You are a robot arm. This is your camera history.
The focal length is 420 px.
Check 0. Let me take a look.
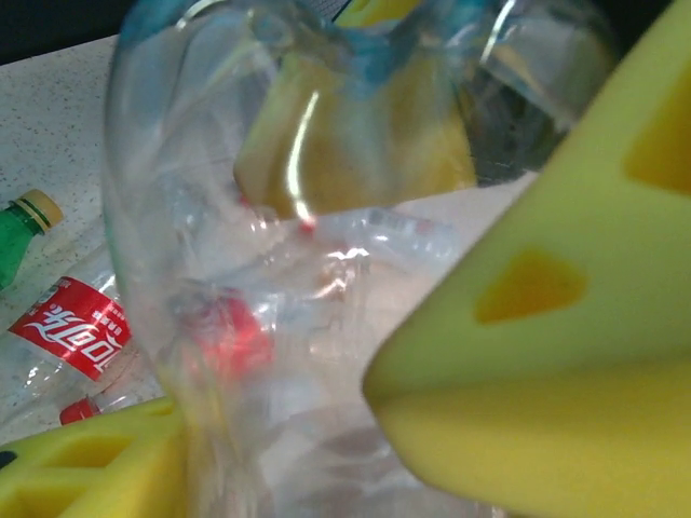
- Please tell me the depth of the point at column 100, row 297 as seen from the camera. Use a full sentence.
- The point at column 100, row 297 appears at a camera distance of 273 mm.
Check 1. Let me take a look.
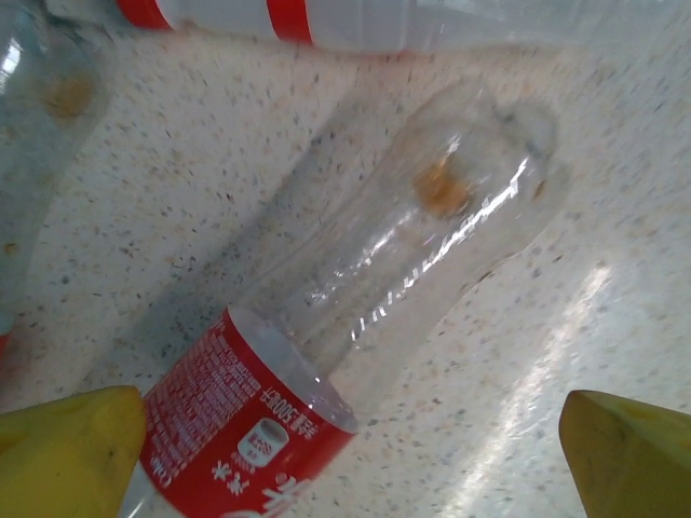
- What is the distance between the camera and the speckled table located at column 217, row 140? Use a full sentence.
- The distance from the camera to the speckled table located at column 217, row 140 is 181 mm.
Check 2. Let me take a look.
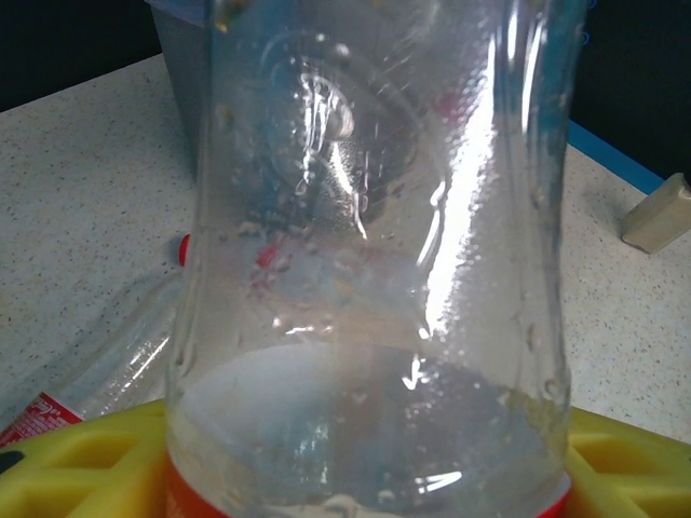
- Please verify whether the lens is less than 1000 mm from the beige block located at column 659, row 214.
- yes
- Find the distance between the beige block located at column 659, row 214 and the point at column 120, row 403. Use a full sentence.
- Measured point to point, the beige block located at column 659, row 214 and the point at column 120, row 403 are 543 mm apart.
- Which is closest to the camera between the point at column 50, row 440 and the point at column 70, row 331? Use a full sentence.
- Out of the point at column 50, row 440 and the point at column 70, row 331, closest to the camera is the point at column 50, row 440.
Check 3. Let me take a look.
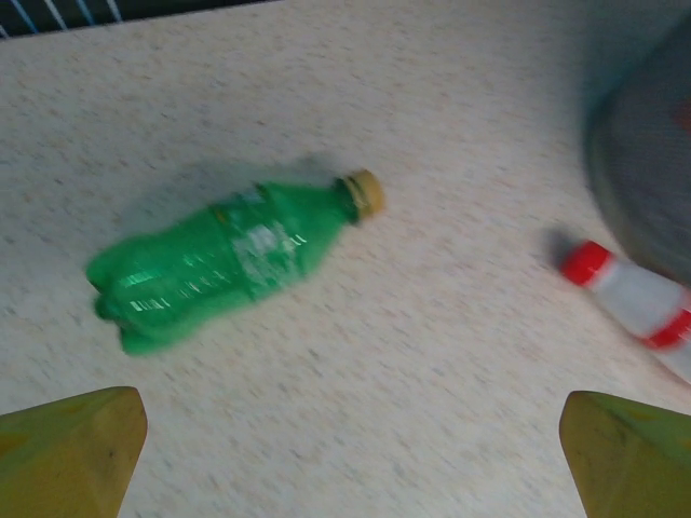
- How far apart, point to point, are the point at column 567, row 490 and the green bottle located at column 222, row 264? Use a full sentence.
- The straight-line distance between the point at column 567, row 490 and the green bottle located at column 222, row 264 is 245 mm.
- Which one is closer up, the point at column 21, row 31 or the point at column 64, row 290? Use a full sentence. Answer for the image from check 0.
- Of the point at column 21, row 31 and the point at column 64, row 290, the camera is closer to the point at column 64, row 290.
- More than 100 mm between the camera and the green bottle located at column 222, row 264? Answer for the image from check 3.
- yes
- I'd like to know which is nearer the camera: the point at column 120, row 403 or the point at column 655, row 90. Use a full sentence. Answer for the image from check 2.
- Out of the point at column 120, row 403 and the point at column 655, row 90, closest to the camera is the point at column 120, row 403.
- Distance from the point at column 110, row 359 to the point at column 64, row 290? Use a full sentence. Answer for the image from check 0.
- distance from the point at column 64, row 290 to the point at column 110, row 359 is roughly 55 mm
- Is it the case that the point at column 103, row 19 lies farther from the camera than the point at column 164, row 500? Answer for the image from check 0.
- yes
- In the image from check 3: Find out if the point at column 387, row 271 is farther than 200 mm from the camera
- yes
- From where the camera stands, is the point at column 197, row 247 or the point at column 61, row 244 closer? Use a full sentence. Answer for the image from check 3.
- Between the point at column 197, row 247 and the point at column 61, row 244, the lens is nearest to the point at column 197, row 247.
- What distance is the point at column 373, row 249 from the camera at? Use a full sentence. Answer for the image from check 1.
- The camera sees the point at column 373, row 249 at a depth of 183 mm.
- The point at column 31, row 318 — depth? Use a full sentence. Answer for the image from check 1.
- The z-distance from the camera to the point at column 31, row 318 is 175 mm.
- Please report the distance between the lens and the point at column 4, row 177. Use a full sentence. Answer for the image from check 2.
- Seen from the camera, the point at column 4, row 177 lies at a depth of 387 mm.
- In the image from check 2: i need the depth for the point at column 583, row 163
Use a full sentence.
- The distance from the camera to the point at column 583, row 163 comes out to 554 mm.
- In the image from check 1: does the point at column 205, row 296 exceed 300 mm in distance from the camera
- no
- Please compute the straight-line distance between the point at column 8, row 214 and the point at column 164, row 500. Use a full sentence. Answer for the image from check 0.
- Taking depth into account, the point at column 8, row 214 and the point at column 164, row 500 are 320 mm apart.
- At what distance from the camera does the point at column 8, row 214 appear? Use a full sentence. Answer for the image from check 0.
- The distance from the camera to the point at column 8, row 214 is 299 mm.
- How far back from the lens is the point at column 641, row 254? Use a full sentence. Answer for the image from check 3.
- The point at column 641, row 254 is at a depth of 298 mm.
